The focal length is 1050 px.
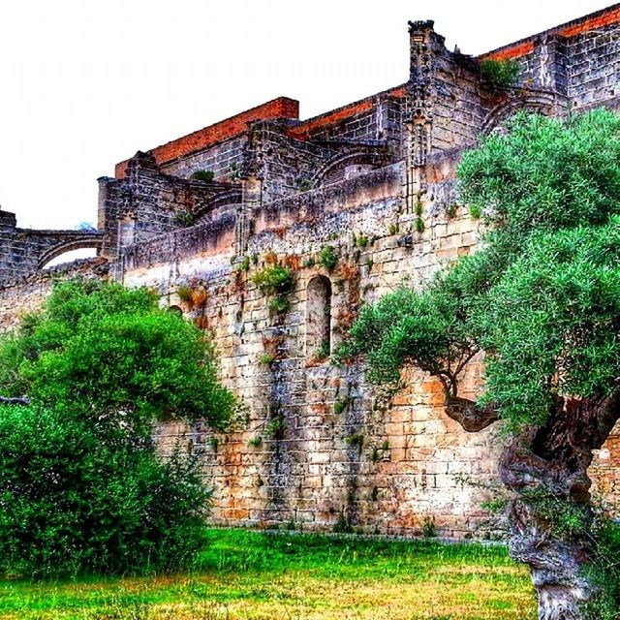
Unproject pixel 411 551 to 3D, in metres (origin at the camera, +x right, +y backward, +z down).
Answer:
(1.50, -15.62, 3.59)

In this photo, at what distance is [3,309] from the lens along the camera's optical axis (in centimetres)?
3117

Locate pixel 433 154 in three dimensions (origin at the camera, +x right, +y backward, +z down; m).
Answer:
(2.12, -18.09, -2.67)

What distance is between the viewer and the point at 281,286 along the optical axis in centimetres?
2050

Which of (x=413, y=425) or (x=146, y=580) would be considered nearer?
(x=146, y=580)

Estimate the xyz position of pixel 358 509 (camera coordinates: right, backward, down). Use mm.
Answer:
(840, -18062, 3418)

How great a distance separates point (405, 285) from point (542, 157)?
806 cm

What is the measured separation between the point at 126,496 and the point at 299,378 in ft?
23.0

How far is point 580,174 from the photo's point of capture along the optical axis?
9852 mm

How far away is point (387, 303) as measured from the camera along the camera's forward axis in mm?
11773

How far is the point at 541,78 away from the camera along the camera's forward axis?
2275 centimetres

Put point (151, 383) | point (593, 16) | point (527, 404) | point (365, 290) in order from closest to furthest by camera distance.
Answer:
point (527, 404) → point (151, 383) → point (365, 290) → point (593, 16)

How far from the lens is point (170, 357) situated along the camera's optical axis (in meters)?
15.9

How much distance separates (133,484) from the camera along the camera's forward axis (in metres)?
13.4

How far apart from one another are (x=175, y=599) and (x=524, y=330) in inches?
207

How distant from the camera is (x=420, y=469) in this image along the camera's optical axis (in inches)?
679

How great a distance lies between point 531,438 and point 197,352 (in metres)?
8.61

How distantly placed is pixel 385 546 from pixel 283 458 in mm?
3931

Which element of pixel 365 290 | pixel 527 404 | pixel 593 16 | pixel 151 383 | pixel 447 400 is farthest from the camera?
pixel 593 16

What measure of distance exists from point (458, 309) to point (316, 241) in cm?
934

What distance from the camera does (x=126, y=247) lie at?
83.5ft

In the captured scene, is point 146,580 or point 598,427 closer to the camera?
point 598,427

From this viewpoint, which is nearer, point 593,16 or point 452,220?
point 452,220
